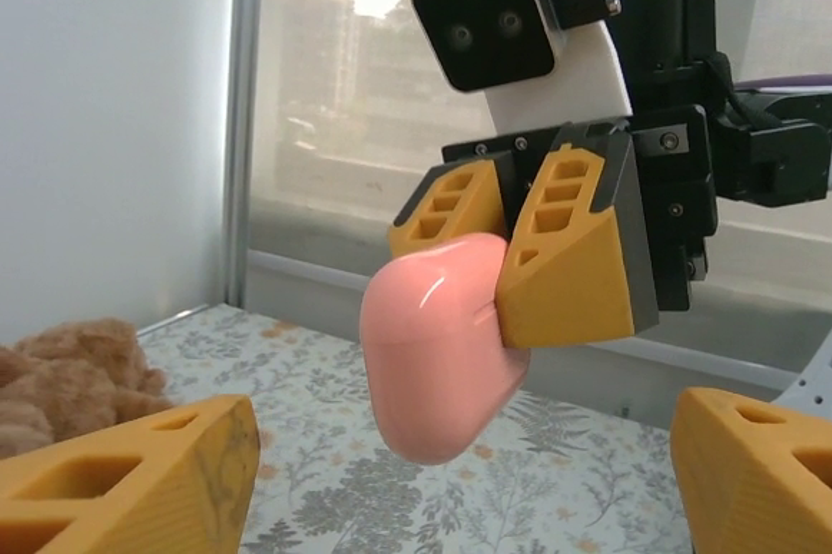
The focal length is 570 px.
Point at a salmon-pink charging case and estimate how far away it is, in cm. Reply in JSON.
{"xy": [444, 374], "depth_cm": 11.1}
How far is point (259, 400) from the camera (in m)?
0.649
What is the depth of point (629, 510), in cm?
53.6
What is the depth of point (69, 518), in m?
0.060
